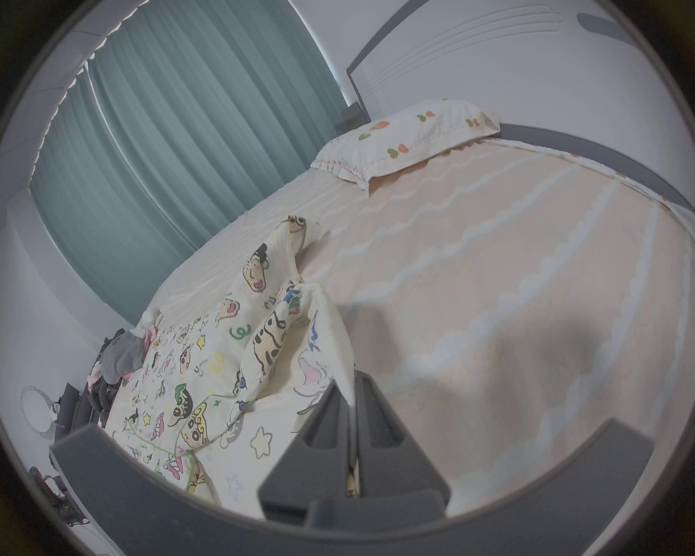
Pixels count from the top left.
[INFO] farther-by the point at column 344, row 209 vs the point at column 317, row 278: 10.6 cm
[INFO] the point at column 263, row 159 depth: 115.4 cm
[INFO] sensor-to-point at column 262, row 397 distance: 12.3 cm
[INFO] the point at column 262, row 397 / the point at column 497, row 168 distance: 42.5 cm
